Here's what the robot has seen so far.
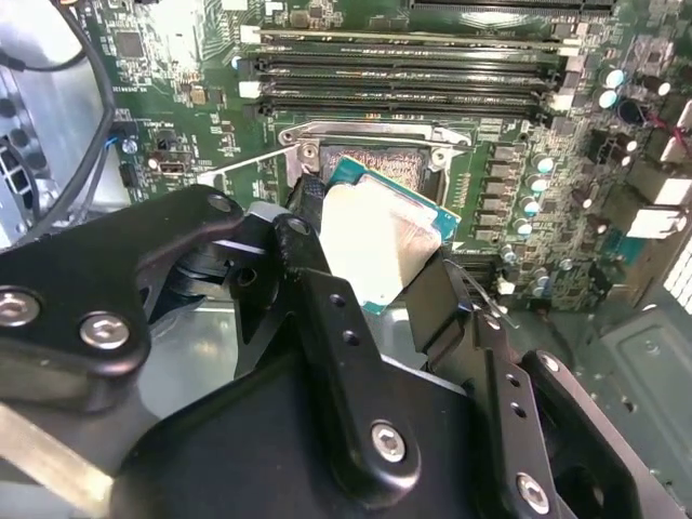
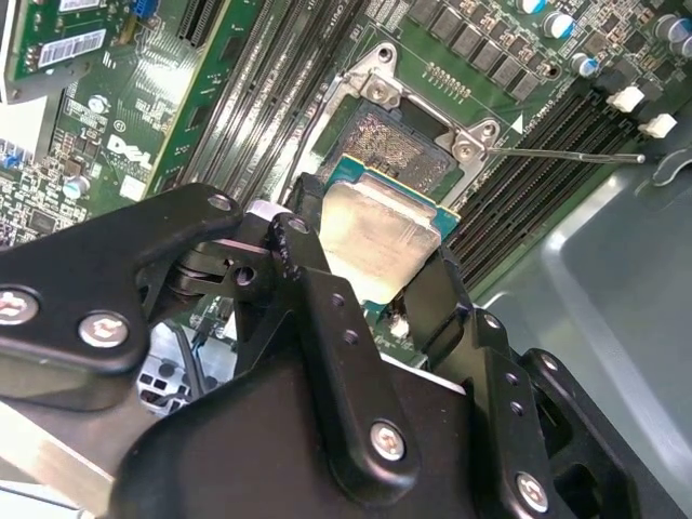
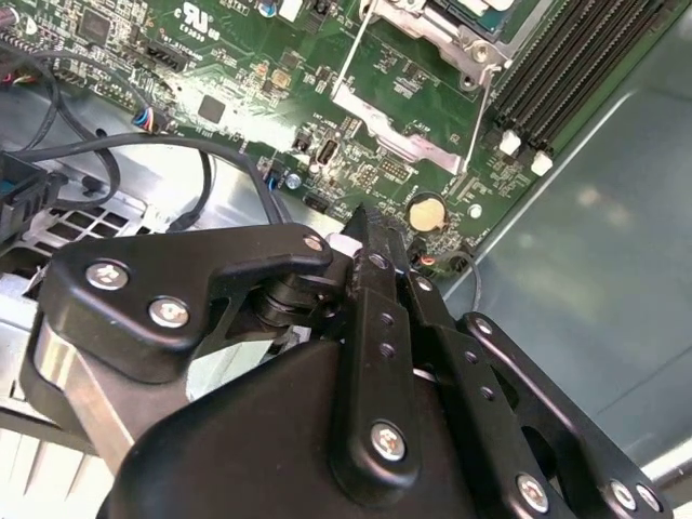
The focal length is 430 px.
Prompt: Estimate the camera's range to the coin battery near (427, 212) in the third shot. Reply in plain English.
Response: 232 millimetres or so.

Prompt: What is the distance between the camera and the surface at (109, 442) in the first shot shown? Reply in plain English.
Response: Estimated at 56 millimetres.

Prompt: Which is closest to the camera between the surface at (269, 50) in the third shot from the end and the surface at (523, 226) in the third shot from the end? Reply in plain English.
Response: Should be the surface at (269, 50) in the third shot from the end.

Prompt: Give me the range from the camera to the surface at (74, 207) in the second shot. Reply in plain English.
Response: 214 millimetres from the camera.

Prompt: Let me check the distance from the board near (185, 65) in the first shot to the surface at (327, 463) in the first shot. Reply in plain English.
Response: ~208 millimetres

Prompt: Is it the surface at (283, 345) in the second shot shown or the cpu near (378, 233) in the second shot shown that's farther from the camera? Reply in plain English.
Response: That would be the cpu near (378, 233) in the second shot shown.

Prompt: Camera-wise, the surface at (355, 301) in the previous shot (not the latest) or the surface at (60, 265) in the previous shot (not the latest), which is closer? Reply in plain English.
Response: Looks like the surface at (60, 265) in the previous shot (not the latest).

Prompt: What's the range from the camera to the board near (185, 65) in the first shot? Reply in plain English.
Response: Roughly 210 millimetres.

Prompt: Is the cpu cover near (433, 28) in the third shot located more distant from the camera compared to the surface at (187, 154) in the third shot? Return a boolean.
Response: false

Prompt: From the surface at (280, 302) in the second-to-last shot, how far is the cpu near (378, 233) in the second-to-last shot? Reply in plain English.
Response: It comes to 57 millimetres.

